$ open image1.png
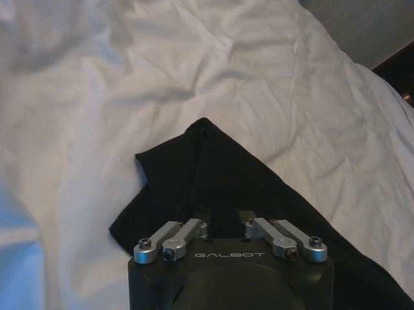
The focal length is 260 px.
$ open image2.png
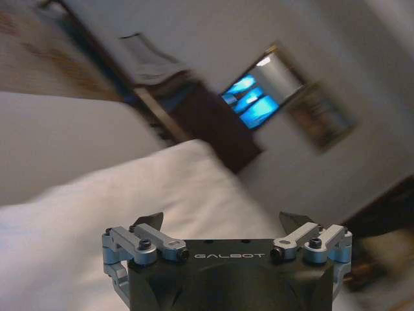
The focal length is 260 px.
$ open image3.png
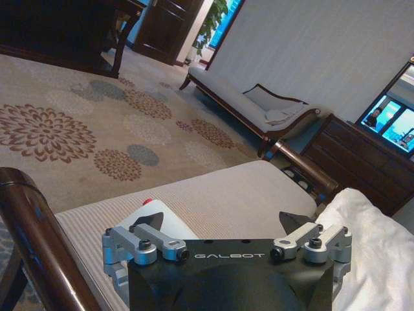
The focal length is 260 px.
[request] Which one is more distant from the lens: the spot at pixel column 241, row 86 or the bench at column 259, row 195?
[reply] The spot at pixel column 241, row 86
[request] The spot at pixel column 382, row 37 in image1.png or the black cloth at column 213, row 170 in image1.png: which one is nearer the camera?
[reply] The black cloth at column 213, row 170 in image1.png
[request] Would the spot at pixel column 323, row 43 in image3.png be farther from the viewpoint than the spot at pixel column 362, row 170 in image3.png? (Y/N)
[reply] Y
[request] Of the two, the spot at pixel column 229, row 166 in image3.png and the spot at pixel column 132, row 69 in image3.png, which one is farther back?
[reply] The spot at pixel column 132, row 69 in image3.png
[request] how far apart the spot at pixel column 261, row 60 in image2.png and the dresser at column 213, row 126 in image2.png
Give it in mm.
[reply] 1097mm
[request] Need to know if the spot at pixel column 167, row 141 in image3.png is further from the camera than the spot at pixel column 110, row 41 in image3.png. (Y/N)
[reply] N
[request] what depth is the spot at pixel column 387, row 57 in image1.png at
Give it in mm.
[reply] 3135mm
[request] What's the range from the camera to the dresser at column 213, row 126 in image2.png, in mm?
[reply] 3076mm
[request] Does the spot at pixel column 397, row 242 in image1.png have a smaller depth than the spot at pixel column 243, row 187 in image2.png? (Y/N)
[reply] Y
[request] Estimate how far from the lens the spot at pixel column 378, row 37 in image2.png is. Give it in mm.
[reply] 2553mm
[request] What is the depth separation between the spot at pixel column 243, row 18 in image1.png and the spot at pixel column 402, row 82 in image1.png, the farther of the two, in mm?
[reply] 2349mm
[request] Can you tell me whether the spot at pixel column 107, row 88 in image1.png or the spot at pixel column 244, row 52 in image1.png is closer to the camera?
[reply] The spot at pixel column 107, row 88 in image1.png
